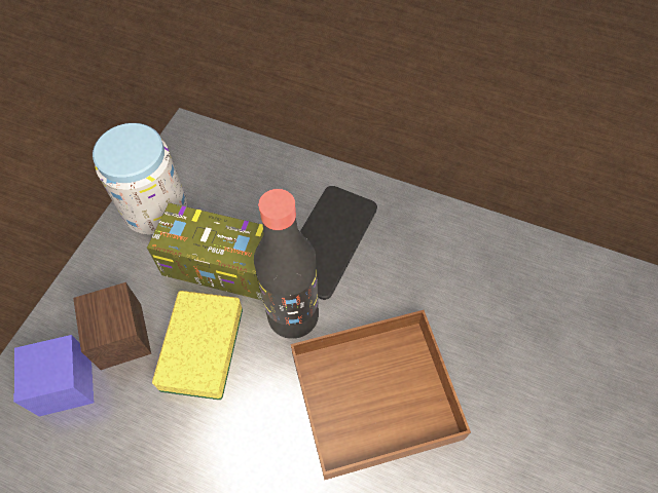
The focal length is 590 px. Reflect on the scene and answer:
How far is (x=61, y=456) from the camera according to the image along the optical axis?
0.616m

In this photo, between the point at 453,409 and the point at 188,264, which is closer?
the point at 453,409

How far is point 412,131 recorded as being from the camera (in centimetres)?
174.6

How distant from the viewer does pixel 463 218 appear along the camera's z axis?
2.490 feet

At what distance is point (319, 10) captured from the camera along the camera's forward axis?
2013 mm

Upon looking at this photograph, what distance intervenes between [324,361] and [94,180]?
123.8 centimetres

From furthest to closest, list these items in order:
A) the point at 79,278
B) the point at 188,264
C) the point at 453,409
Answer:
1. the point at 79,278
2. the point at 188,264
3. the point at 453,409

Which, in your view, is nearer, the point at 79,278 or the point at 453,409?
the point at 453,409

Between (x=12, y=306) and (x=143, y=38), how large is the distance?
3.200 ft

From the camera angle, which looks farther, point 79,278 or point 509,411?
point 79,278

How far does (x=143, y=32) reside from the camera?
1.966 metres

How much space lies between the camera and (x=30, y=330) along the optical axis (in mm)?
686

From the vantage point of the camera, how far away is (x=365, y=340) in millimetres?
674

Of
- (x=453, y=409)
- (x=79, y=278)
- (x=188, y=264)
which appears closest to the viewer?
(x=453, y=409)

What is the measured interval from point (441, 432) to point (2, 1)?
84.94 inches

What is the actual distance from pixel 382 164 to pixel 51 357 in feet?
3.981

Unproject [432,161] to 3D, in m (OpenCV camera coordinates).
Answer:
(0.294, -0.241, 1.691)

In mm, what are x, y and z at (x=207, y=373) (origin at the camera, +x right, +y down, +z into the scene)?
(-129, 134, 628)

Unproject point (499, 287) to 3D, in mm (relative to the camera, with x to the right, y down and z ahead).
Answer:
(203, 49, 710)

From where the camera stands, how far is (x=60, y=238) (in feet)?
5.156

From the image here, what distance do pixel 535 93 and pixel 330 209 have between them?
1303 millimetres

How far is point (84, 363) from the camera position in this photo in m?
0.643

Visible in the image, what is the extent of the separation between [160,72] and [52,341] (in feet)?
4.704
